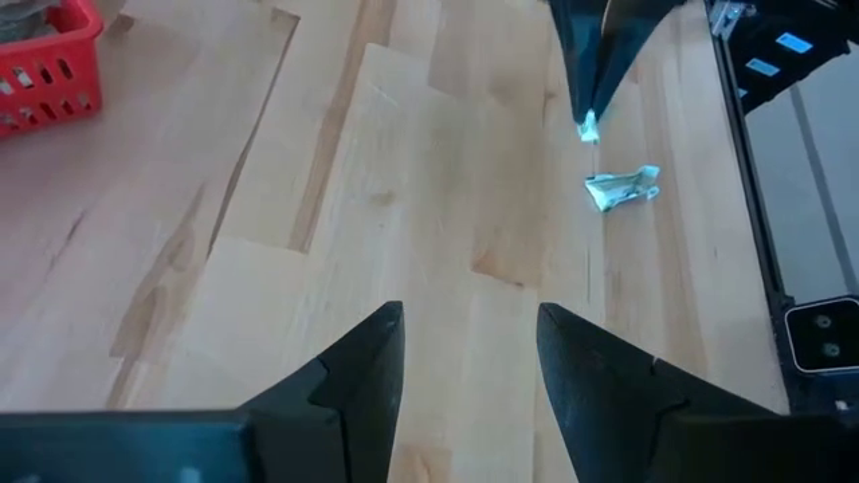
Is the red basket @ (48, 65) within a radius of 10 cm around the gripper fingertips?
no
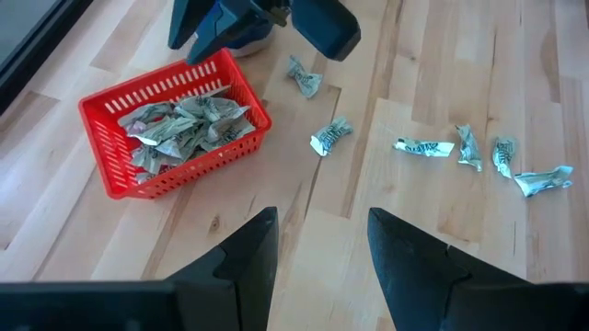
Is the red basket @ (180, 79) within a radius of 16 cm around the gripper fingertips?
no
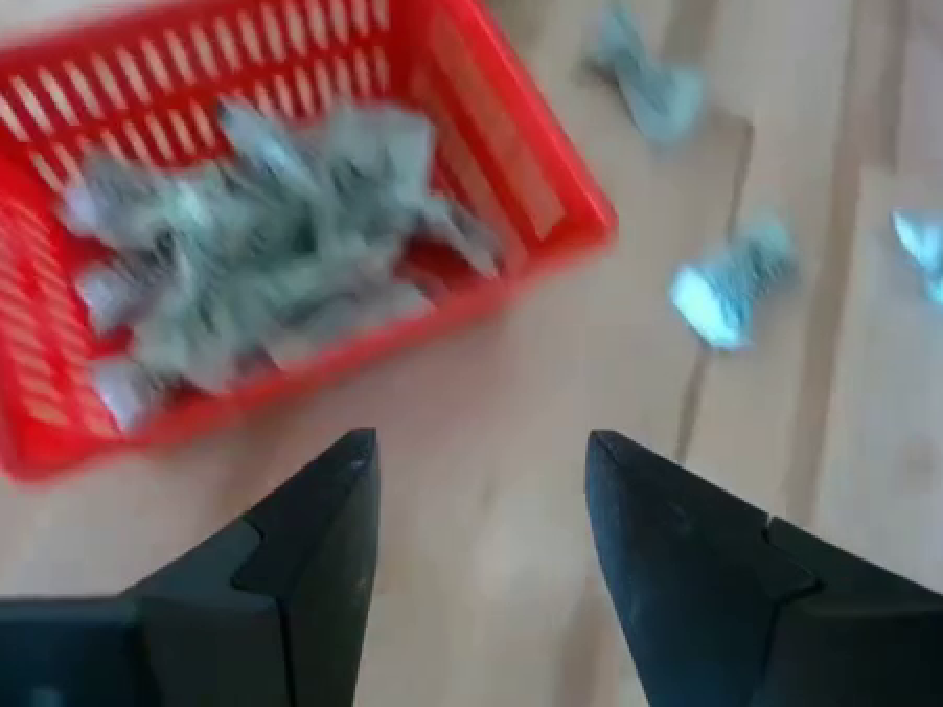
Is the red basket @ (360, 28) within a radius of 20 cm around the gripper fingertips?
yes
